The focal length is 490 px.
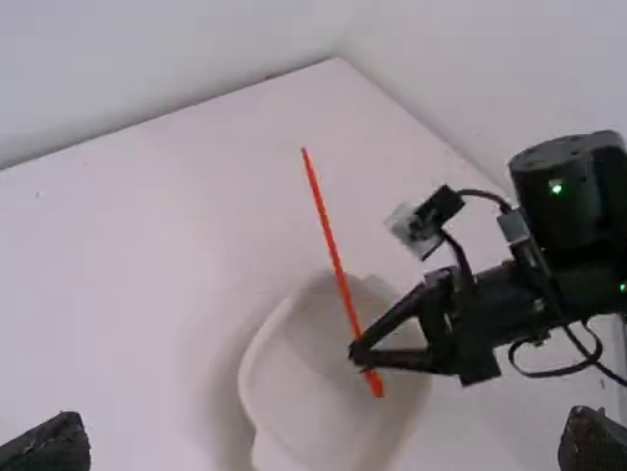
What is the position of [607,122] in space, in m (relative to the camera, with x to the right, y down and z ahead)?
(0.486, -0.187, 0.794)

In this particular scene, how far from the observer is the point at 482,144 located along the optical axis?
902mm

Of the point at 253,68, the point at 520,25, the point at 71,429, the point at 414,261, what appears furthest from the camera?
the point at 520,25

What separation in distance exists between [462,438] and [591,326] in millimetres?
401

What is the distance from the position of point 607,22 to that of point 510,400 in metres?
0.598

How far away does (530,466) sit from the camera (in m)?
0.466

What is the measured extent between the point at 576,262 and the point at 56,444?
324 millimetres

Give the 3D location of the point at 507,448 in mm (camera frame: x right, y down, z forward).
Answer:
(193, 212, 467)

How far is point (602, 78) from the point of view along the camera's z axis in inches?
30.42

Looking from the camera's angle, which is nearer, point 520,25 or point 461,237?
point 461,237

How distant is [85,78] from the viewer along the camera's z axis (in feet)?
1.437

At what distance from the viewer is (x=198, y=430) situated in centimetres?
33.4

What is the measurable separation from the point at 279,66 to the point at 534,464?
25.17 inches

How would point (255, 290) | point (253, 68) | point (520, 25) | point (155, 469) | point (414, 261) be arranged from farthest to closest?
point (520, 25) → point (253, 68) → point (414, 261) → point (255, 290) → point (155, 469)

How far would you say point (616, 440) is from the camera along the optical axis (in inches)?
2.95

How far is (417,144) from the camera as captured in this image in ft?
2.787

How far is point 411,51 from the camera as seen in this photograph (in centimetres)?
89.1

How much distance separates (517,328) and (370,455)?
15.7cm

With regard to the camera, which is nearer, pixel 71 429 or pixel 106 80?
pixel 71 429

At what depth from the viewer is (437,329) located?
13.58 inches

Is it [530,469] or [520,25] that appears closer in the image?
[530,469]

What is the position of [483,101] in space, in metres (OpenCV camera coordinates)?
(0.304, -0.239, 0.869)
